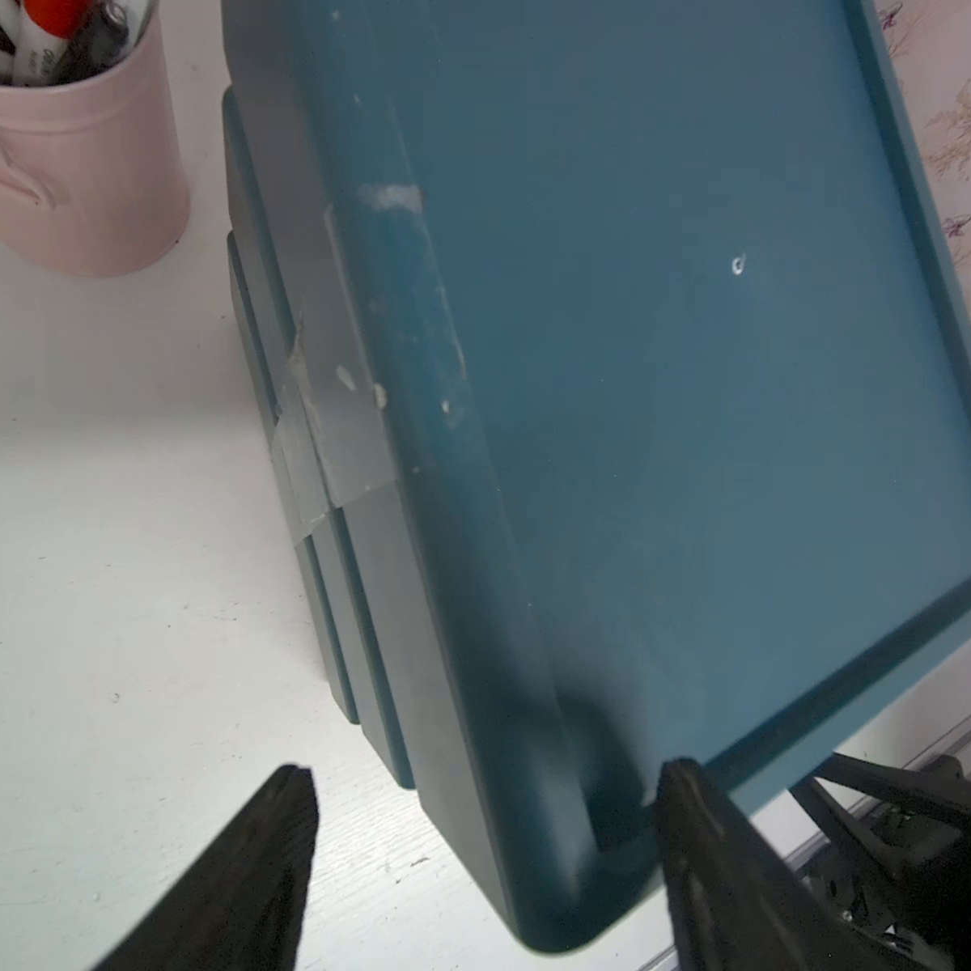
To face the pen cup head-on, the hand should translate 15.6 cm left and 9.6 cm up.
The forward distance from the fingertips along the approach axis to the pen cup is 16.2 cm.
